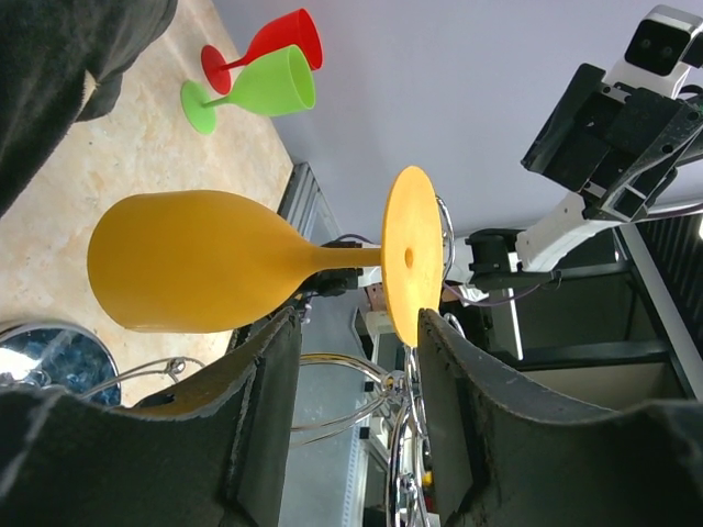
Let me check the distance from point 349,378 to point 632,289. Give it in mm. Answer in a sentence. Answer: distance from point 349,378 to point 632,289 is roughly 4129 mm
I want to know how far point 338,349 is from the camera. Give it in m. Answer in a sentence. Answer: From the lens, point 338,349 is about 0.988 m away.
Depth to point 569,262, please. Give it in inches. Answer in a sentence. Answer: Point 569,262 has a depth from the camera of 44.8 in.
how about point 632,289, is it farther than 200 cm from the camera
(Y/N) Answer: Y.
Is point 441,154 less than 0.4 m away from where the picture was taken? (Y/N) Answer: N.
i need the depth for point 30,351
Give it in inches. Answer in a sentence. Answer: Looking through the camera, point 30,351 is about 13.0 in away.
